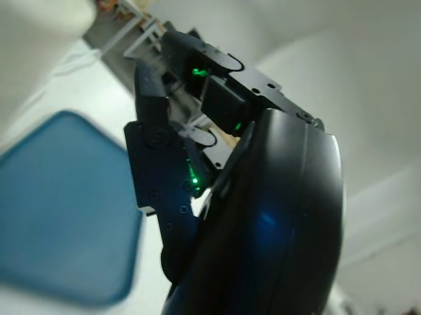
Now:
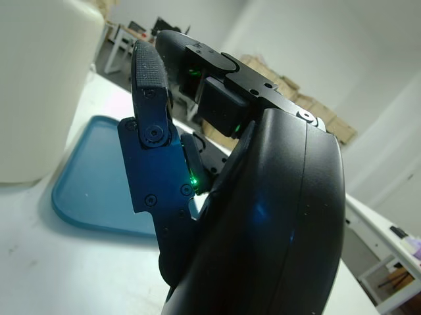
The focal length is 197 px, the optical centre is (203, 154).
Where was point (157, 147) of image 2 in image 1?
moved
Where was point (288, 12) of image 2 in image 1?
[310, 72]
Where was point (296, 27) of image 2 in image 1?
[311, 89]
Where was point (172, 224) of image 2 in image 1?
on the gripper
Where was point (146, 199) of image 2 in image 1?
on the gripper
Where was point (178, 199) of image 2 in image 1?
on the gripper
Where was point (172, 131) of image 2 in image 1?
on the gripper
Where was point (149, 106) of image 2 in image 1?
on the gripper
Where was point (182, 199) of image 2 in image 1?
on the gripper
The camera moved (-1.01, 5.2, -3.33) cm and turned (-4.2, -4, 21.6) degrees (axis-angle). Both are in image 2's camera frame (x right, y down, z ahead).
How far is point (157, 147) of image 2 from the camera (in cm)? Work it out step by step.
Match in image 1: it moved, so can't triangulate
Depth by eye ≈ 7.8 cm
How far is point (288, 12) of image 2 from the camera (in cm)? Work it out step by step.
Match in image 1: (310, 72)
Lens distortion: small
Corrected for the turn = (310, 72) rotated by (4.2, 4, -21.6) degrees = (289, 12)
Parallax in x = 289 - 288 = 1 px, too small to triangulate
Depth by eye ≈ 303.9 cm
